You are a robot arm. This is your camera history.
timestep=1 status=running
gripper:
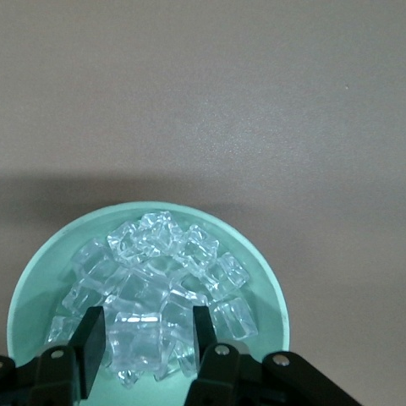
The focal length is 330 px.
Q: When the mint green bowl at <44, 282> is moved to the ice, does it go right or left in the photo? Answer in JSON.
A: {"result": "right"}
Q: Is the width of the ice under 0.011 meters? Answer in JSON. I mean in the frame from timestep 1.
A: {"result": false}
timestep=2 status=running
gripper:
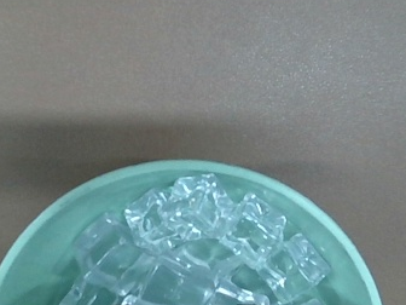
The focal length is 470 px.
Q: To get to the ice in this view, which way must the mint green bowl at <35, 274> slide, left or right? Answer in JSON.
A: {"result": "right"}
